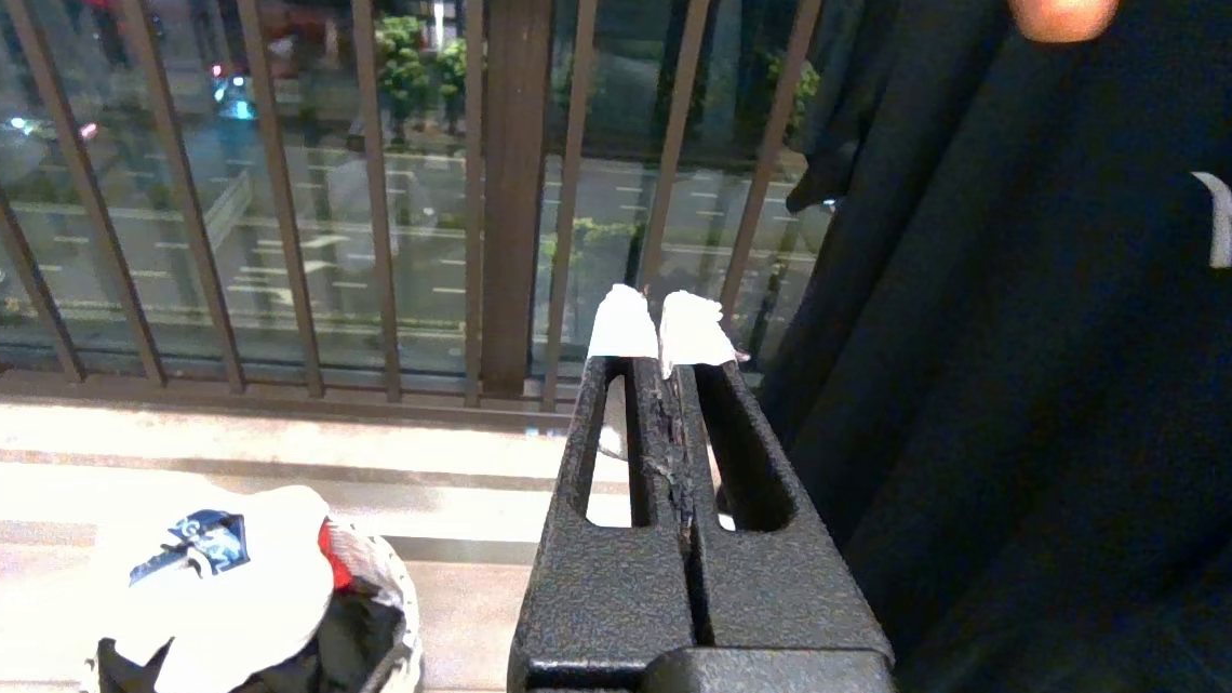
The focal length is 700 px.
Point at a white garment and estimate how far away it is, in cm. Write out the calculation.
Pixel: (224, 587)
Edge pixels: (109, 598), (332, 589)
Size in the image = sqrt((332 - 109)^2 + (598 - 589)^2) = 223 px
Real size: about 24.8 cm
Depth = focal length * real size / size in the image = 700 * 24.8 / 223 = 77.8 cm
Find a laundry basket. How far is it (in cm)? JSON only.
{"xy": [393, 618], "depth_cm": 79.9}
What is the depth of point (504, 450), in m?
1.13
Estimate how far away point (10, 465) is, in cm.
119.4
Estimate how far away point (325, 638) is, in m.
0.79
